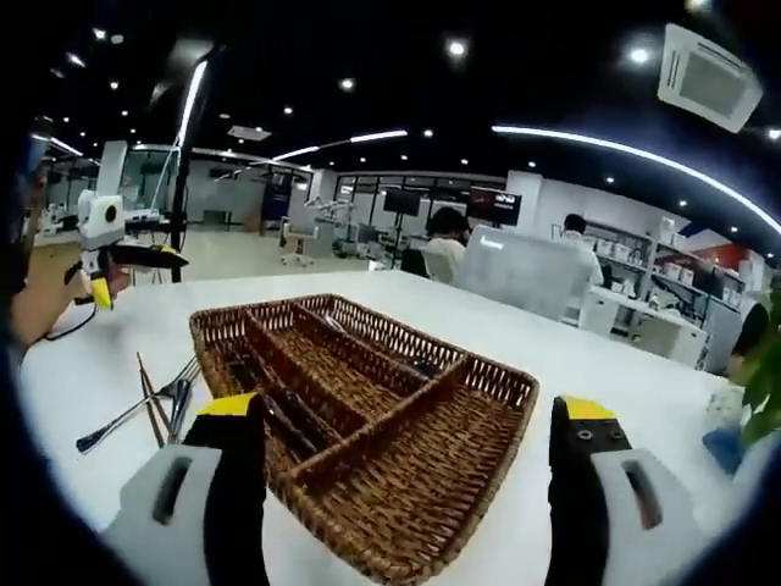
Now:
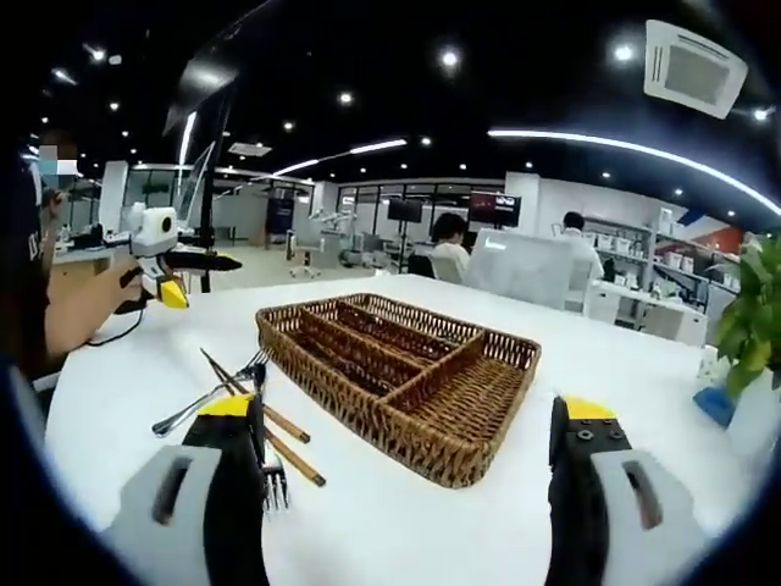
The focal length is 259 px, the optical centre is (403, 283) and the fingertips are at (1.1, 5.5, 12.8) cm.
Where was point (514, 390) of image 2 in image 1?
[498, 441]
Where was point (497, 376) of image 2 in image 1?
[478, 419]
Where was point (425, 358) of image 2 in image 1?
[385, 388]
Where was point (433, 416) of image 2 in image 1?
[379, 482]
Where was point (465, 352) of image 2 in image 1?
[438, 386]
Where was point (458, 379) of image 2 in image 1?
[424, 423]
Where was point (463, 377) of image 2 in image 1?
[431, 421]
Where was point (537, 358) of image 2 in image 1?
[533, 397]
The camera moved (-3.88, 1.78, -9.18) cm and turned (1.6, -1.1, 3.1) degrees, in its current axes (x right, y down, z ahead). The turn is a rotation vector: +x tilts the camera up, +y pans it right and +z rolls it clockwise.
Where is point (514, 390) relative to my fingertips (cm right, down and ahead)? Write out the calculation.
In image 1: (498, 441)
Lens distortion: too large to triangulate
Estimated depth ≈ 29.2 cm
Right of the camera ≈ 14.3 cm
Down from the camera ≈ 13.7 cm
Offset = (right, down, depth) - fingertips = (14.3, 13.7, 29.2) - (1.1, 5.5, 12.8) = (13.2, 8.2, 16.4) cm
Between the fingers? no
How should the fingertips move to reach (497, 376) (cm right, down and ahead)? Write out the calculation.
In image 1: (478, 419)
Lens distortion: too large to triangulate
Estimated depth ≈ 32.6 cm
Right of the camera ≈ 13.0 cm
Down from the camera ≈ 12.9 cm
Offset = (right, down, depth) - fingertips = (13.0, 12.9, 32.6) - (1.1, 5.5, 12.8) = (11.9, 7.4, 19.8) cm
Between the fingers? no
